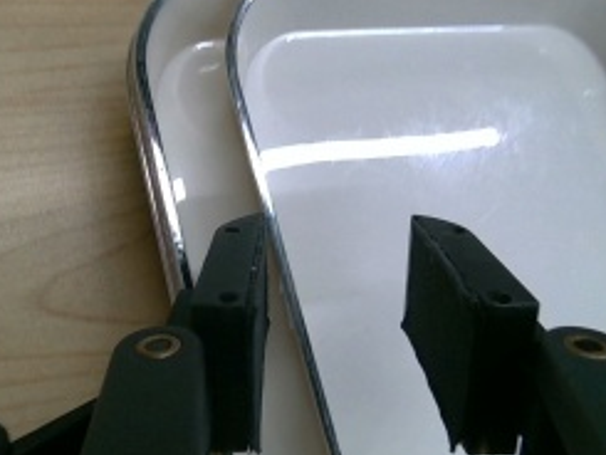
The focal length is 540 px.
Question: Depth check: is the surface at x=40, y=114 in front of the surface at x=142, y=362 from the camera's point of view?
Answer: No

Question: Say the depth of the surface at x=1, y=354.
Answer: 9.9 cm

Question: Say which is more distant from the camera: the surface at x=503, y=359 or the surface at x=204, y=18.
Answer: The surface at x=204, y=18

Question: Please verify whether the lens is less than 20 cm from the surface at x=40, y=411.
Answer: Yes

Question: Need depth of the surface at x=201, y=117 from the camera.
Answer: 11.7 cm

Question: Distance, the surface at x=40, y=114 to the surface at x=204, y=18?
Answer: 4.1 cm

